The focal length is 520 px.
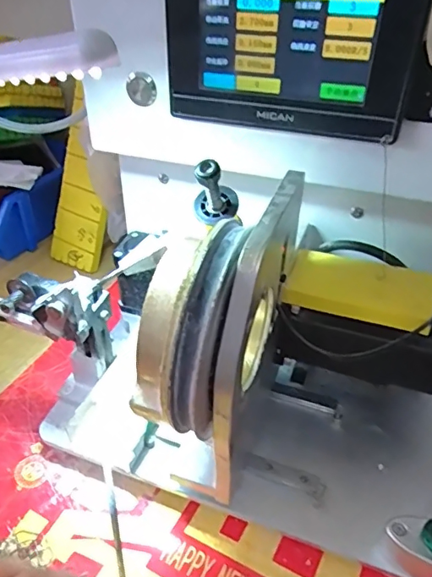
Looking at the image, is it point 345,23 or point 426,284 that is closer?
point 345,23

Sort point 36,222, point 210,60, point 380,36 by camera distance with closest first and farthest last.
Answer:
point 380,36 → point 210,60 → point 36,222

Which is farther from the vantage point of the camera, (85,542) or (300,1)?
(85,542)

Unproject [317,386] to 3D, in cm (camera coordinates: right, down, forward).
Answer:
(8.3, 8.1, 42.8)

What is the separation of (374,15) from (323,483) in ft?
0.94

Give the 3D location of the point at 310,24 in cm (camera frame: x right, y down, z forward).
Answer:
(4.8, -13.6, 27.8)

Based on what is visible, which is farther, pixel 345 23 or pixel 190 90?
pixel 190 90

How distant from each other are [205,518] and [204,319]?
18.9 centimetres

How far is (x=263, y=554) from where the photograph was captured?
339 mm

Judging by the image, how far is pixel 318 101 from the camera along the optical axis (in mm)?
301

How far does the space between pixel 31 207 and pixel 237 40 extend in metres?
0.37

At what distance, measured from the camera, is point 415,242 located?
384 mm

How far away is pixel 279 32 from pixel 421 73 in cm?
7.6

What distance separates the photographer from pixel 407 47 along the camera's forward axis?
269 millimetres

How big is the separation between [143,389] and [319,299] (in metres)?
0.14

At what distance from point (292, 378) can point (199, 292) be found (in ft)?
0.70

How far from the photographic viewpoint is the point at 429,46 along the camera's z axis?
26.1 cm

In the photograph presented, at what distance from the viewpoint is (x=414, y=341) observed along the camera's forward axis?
1.094ft

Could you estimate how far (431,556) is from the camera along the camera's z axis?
0.30m

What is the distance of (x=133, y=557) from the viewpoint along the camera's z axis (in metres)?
0.33

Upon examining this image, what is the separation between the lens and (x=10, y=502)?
360 mm

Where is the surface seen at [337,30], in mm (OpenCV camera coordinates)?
(62, -132, 276)

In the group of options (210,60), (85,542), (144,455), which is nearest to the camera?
(210,60)
